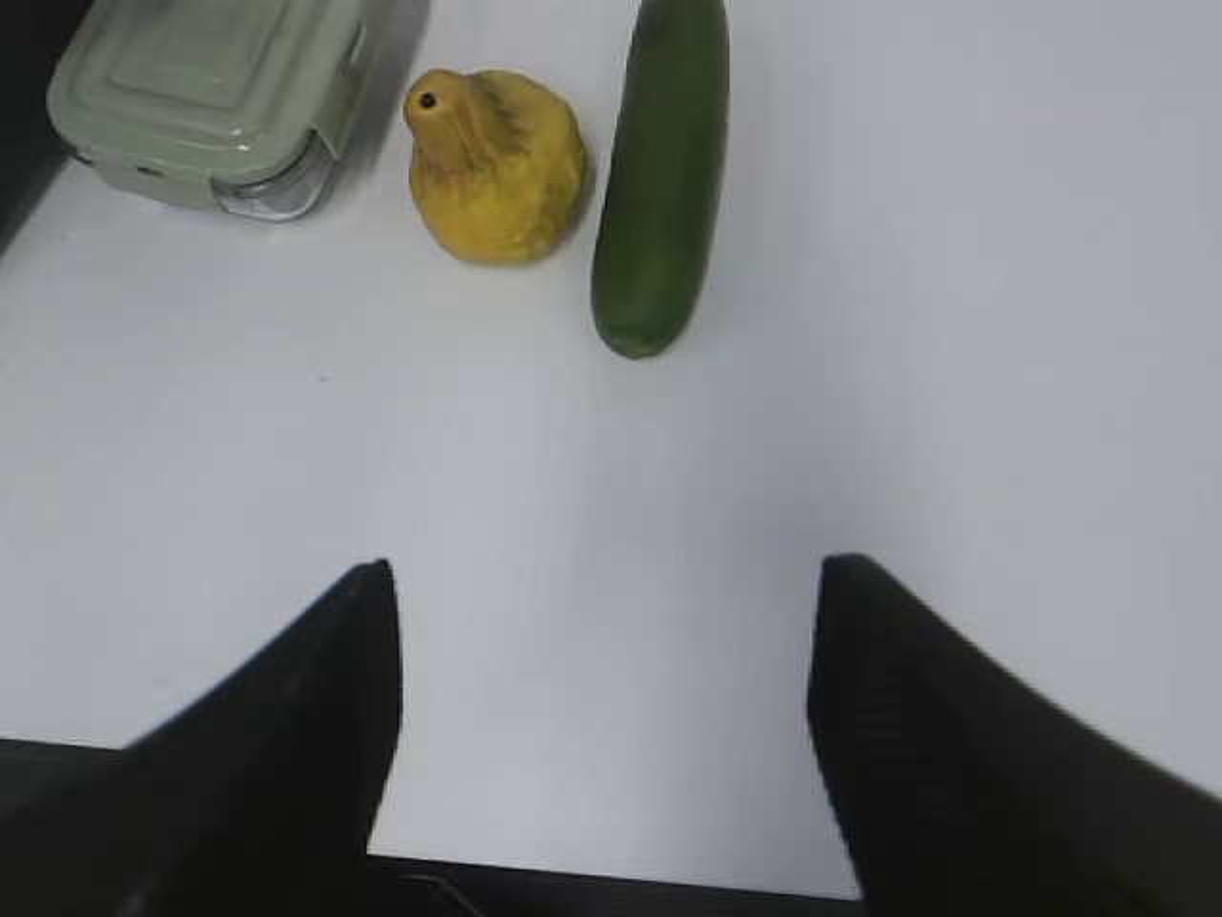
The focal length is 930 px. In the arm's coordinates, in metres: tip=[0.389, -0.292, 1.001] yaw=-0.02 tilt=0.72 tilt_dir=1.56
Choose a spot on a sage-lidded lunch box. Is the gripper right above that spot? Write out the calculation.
Sage-lidded lunch box: pixel (201, 104)
Spot straight below the gripper: (598, 676)
Gap right in the image ≈ -0.142 m
Gap up in the image ≈ 0.199 m
Image right, in the arm's axes = (cos(yaw), sin(yaw)) = (cos(-0.02), sin(-0.02)) = (1.000, -0.020)
Image up, in the arm's axes = (-sin(yaw), cos(yaw)) = (0.020, 1.000)
Move = gap right × image right + gap up × image up = -0.142 × (1.000, -0.020) + 0.199 × (0.020, 1.000) = (-0.138, 0.202) m
Goal = tip + move = (0.389, -0.292) + (-0.138, 0.202) = (0.251, -0.090) m
Length of the move = √((-0.138)² + 0.202²) = 0.245 m
Lined up (within 0.02 m)? 0.245 ≥ 0.02, so no
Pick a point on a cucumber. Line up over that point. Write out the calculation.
Cucumber: pixel (663, 186)
Spot straight below the gripper: (598, 676)
Gap right in the image ≈ 0.025 m
Gap up in the image ≈ 0.175 m
Image right, in the arm's axes = (cos(yaw), sin(yaw)) = (cos(-0.02), sin(-0.02)) = (1.000, -0.020)
Image up, in the arm's axes = (-sin(yaw), cos(yaw)) = (0.020, 1.000)
Move = gap right × image right + gap up × image up = 0.025 × (1.000, -0.020) + 0.175 × (0.020, 1.000) = (0.029, 0.174) m
Goal = tip + move = (0.389, -0.292) + (0.029, 0.174) = (0.418, -0.118) m
Length of the move = √(0.029² + 0.174²) = 0.176 m
Lined up already (within 0.02 m)? 0.176 ≥ 0.02, so no
